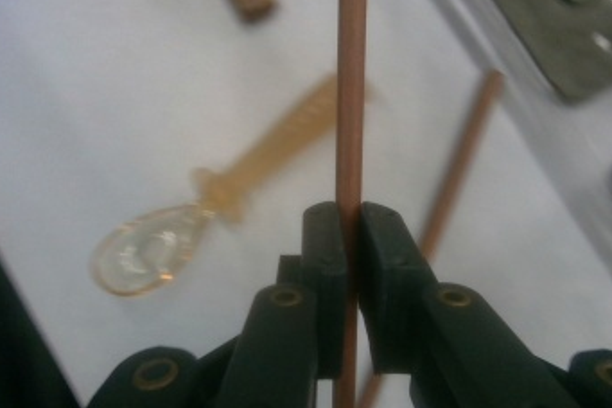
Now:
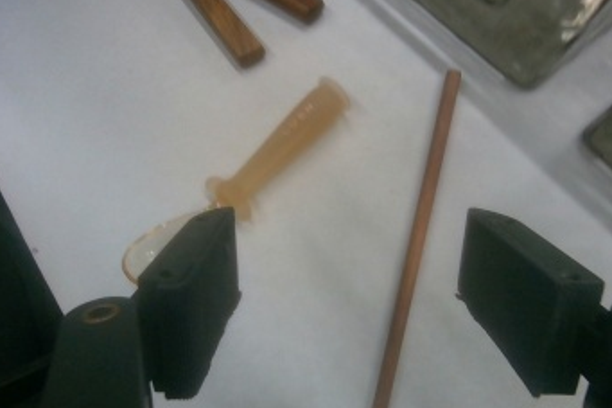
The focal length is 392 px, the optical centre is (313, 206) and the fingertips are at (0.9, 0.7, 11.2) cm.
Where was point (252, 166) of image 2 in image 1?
[249, 160]
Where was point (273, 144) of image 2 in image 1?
[276, 138]
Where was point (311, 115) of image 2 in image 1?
[323, 110]
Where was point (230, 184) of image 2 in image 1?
[222, 178]
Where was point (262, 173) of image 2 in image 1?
[260, 169]
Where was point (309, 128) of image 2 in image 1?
[319, 123]
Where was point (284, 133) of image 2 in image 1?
[290, 129]
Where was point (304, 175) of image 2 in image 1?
[306, 173]
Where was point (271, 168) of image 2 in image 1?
[270, 163]
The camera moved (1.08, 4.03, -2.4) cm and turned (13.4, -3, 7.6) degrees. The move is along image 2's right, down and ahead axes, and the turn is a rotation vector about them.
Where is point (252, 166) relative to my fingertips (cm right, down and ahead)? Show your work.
Match in image 1: (249, 160)
Lens distortion: small
Corrected for the turn = (249, 160) rotated by (-13.4, 3, -7.6) degrees = (270, 259)
Parallax in y = 259 - 166 = 93 px
Pixels from centre = 259 - 206 = 53 px
Depth = (focal length * move down - pixels from centre * move ahead) / parallax = (392 * 4.03 - 53 * (-2.4)) / 93 = (1579.76 - (-127.2)) / 93 = 1706.96 / 93 = 18.4 cm
Right of the camera = (x - centre x) * depth / focal length = (252 - 313) * 18.4 / 392 = -2.9 cm
Down from the camera = (y - centre y) * depth / focal length = (166 - 206) * 18.4 / 392 = -1.9 cm
From the fingertips = (right, down, depth) - fingertips = (-2.9, -1.9, 18.4) - (0.9, 0.7, 11.2) = (-3.8, -2.6, 7.2) cm
Would closing now pinch that exact spot? no
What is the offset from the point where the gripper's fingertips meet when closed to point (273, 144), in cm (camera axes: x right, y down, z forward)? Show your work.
Match in image 1: (276, 138)
Lens distortion: small
Corrected for the turn = (276, 138) rotated by (-13.4, 3, -7.6) degrees = (294, 234)
Parallax in y = 234 - 144 = 90 px
Pixels from centre = 234 - 206 = 28 px
Depth = (focal length * move down - pixels from centre * move ahead) / parallax = (392 * 4.03 - 28 * (-2.4)) / 90 = (1579.76 - (-67.2)) / 90 = 1646.96 / 90 = 18.3 cm
Right of the camera = (x - centre x) * depth / focal length = (273 - 313) * 18.3 / 392 = -1.9 cm
Down from the camera = (y - centre y) * depth / focal length = (144 - 206) * 18.3 / 392 = -2.9 cm
From the fingertips = (right, down, depth) - fingertips = (-1.9, -2.9, 18.3) - (0.9, 0.7, 11.2) = (-2.8, -3.6, 7.1) cm
Would closing now pinch that exact spot? no
